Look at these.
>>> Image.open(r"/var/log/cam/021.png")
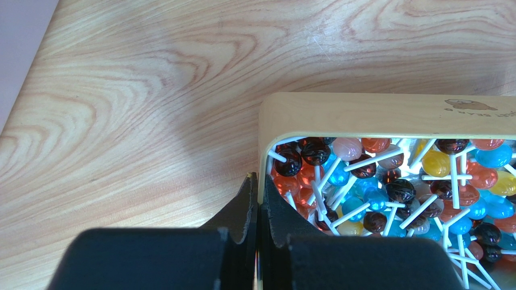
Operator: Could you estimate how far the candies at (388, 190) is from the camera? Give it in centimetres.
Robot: Around 16.5 centimeters.
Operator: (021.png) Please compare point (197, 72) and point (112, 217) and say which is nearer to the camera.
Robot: Point (197, 72) is the nearer one.
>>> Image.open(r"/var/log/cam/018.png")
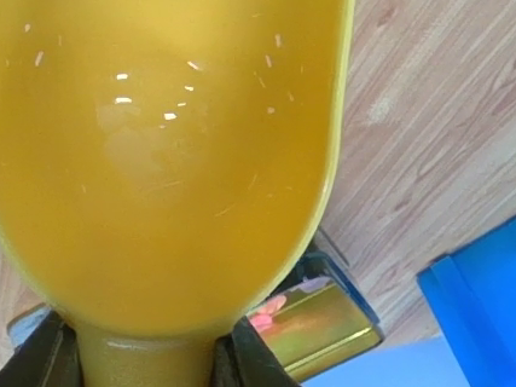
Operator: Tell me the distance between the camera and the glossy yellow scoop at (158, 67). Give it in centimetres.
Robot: The camera is 12.2 centimeters from the glossy yellow scoop at (158, 67).
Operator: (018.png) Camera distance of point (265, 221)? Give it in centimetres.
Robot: Depth: 12.6 centimeters.
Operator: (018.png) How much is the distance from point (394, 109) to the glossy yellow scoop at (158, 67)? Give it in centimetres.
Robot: Around 27.1 centimeters, point to point.
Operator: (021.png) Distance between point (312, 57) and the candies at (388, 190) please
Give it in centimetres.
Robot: Just about 9.5 centimeters.
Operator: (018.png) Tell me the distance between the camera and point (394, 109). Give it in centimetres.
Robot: 38.1 centimeters.
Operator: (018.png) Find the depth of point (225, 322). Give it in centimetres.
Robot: Somewhere near 12.4 centimeters.
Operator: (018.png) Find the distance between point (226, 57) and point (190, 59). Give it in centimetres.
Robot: The distance is about 0.6 centimeters.
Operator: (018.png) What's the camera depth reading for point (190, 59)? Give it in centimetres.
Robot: Roughly 12.3 centimeters.
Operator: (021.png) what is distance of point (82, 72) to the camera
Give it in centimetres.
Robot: Its depth is about 14.0 centimeters.
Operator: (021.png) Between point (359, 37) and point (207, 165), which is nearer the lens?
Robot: That would be point (359, 37).
